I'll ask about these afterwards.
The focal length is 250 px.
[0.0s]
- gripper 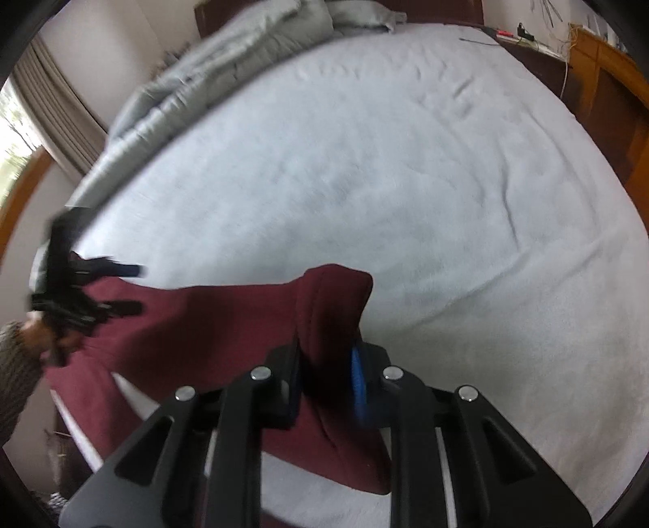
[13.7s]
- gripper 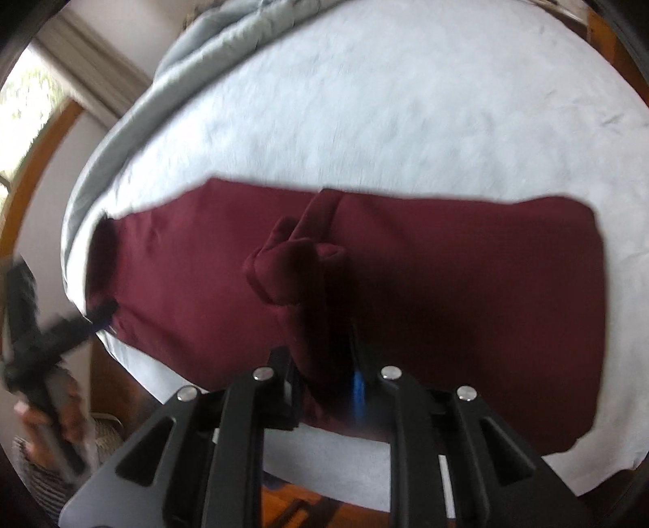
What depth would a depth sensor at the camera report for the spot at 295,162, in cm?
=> 25.5
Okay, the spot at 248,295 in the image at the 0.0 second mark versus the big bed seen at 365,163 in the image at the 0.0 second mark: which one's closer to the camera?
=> spot at 248,295 in the image at the 0.0 second mark
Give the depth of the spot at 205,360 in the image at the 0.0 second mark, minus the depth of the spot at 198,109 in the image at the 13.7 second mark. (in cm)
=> -28.3
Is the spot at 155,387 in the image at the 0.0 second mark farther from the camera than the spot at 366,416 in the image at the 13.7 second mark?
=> Yes.
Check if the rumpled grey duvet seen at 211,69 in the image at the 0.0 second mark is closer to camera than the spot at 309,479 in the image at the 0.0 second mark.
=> No.
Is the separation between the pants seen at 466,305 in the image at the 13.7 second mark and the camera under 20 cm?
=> Yes.
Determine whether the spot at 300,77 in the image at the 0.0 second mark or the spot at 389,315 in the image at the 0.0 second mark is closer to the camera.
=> spot at 389,315 in the image at the 0.0 second mark
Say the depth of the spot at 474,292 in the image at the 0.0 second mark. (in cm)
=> 19.8
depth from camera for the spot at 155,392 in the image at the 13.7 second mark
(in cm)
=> 22.3
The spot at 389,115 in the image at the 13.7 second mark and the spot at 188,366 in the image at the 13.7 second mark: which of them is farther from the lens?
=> spot at 389,115 in the image at the 13.7 second mark
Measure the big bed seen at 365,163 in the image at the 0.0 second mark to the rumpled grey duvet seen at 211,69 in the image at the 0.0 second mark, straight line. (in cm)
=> 77.9
